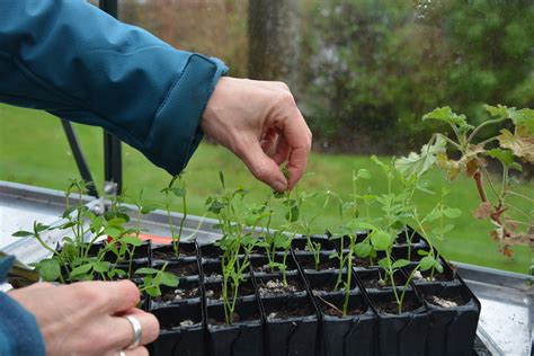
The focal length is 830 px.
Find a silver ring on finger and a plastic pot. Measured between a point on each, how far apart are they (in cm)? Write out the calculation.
Silver ring on finger: pixel (135, 330), depth ≈ 65.8 cm
Plastic pot: pixel (379, 279), depth ≈ 84.2 cm
Offset across the image ≈ 21.8 cm
Depth offset = 84.2 − 65.8 = 18.4 cm
Straight-line distance = √(offset across the image² + depth offset²) = √(21.8² + 18.4²) = 28.5 cm
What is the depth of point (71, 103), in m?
0.76
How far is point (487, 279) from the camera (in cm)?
101.9
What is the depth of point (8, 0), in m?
0.71
